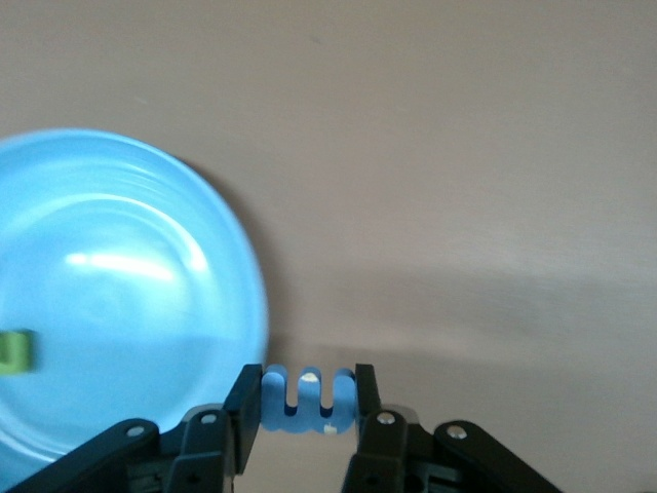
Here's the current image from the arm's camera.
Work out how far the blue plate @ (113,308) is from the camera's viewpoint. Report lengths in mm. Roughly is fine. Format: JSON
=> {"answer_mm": 222}
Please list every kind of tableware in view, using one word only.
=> Plate
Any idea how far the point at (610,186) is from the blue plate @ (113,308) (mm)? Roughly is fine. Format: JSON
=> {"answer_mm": 297}
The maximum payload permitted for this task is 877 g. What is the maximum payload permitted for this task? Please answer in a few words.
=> 877 g
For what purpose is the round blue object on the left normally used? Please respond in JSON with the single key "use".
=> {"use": "serving or holding food"}
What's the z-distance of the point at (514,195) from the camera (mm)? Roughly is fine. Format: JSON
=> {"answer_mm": 233}
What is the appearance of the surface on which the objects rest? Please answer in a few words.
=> Plain, smooth, greyish-beige surface
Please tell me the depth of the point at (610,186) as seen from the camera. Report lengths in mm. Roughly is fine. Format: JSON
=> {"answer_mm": 235}
